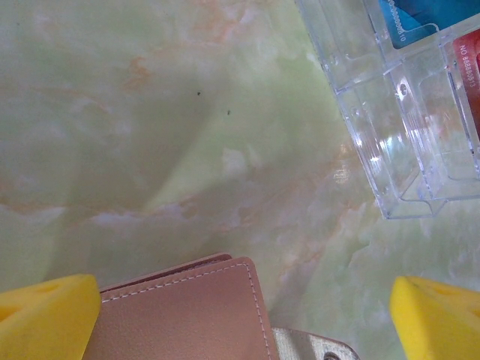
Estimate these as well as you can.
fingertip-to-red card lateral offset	13.3 cm to the right
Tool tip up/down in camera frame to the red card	Up
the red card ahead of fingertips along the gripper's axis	12.8 cm
